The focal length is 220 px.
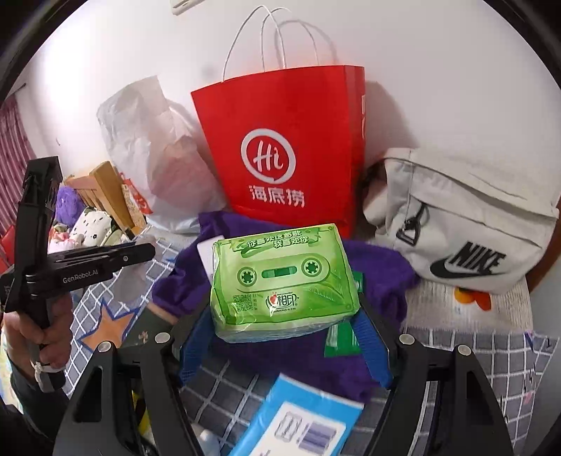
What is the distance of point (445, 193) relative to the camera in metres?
0.206

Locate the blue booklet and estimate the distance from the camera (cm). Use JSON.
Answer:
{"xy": [302, 417], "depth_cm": 14.3}

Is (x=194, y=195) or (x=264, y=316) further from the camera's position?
(x=194, y=195)

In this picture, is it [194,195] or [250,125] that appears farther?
[194,195]

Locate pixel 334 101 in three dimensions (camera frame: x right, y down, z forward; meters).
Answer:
(0.053, -0.148, 0.195)

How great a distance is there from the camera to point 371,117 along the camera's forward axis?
287 millimetres

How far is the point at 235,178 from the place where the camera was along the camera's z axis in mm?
339

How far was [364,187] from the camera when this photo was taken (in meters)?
0.323

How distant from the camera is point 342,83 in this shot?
0.177 meters

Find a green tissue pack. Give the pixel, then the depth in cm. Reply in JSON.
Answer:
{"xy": [281, 277], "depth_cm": 10.4}

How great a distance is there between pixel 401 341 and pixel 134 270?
485 millimetres

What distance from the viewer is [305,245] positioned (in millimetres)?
110

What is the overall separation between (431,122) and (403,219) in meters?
0.171

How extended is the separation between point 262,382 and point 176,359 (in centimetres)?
20.4

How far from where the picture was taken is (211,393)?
211 millimetres

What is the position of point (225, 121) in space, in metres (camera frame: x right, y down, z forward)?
(-0.083, -0.165, 0.263)

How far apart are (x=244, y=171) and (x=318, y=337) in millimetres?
260

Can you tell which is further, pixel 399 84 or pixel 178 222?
pixel 178 222

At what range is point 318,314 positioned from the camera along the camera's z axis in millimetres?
96
